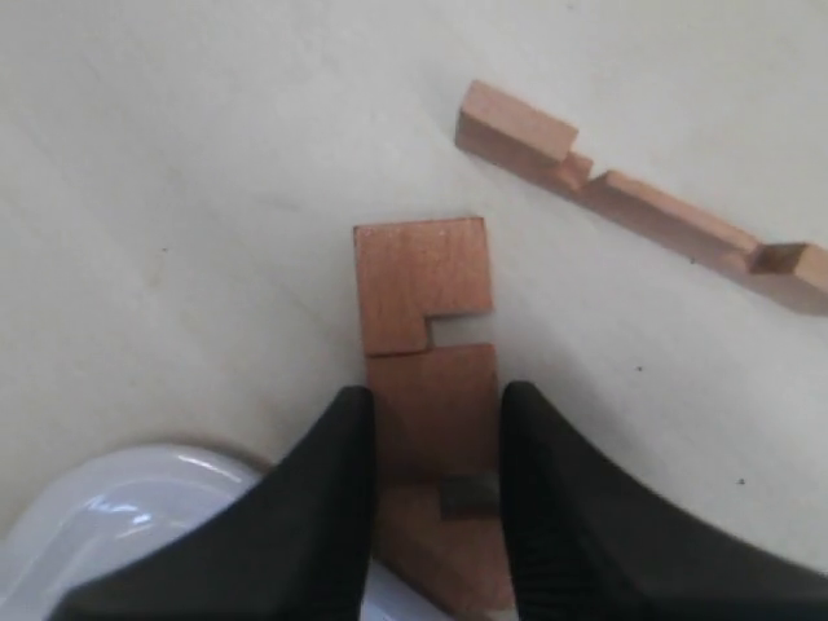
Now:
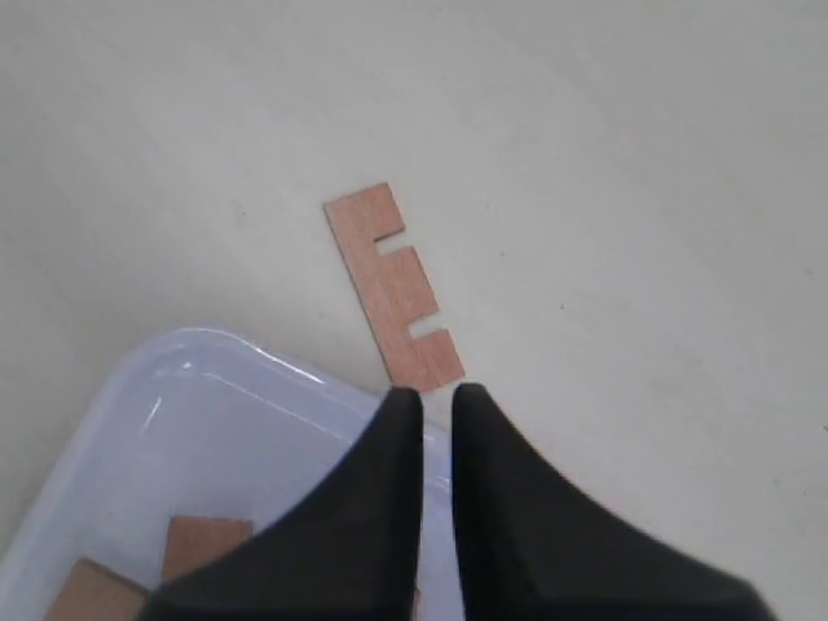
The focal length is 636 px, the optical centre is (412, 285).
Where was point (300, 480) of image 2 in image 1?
out of view
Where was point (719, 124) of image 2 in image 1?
out of view
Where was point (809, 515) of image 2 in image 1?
out of view
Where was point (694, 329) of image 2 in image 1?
out of view
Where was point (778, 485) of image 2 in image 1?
out of view
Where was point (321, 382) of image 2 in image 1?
hidden
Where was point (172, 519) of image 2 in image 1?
out of view
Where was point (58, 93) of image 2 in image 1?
out of view
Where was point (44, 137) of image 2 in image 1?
out of view
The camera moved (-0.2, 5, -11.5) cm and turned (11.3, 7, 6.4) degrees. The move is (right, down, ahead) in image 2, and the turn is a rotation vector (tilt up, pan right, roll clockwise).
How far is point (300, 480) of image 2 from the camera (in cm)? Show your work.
Same point in image 1: out of view, so can't triangulate
Estimated depth ≈ 21.7 cm
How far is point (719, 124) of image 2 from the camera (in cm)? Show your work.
Same point in image 1: out of view, so can't triangulate
Estimated depth ≈ 26.4 cm
